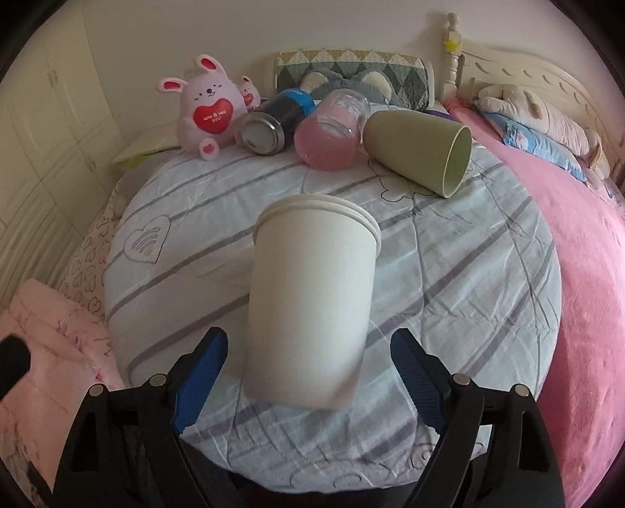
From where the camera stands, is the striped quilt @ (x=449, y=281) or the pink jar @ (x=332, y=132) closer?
The striped quilt.
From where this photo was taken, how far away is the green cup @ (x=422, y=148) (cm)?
17.7 cm.
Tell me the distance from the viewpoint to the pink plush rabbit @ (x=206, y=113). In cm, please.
25.6 cm.
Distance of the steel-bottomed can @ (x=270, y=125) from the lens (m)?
0.238 m.
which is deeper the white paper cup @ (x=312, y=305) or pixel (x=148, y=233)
Pixel (x=148, y=233).
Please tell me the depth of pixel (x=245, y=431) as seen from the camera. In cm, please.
11.2 cm.
